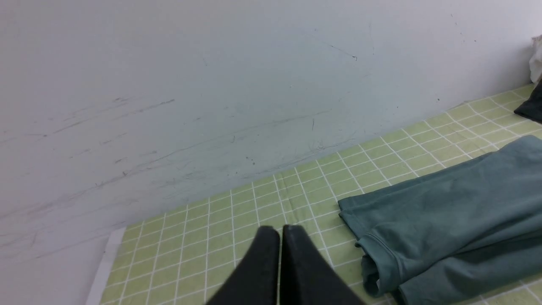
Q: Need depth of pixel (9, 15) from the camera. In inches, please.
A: Around 22.4 in.
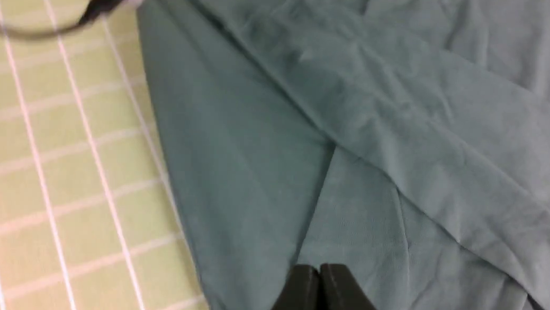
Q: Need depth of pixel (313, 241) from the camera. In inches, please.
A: Around 14.0 in.
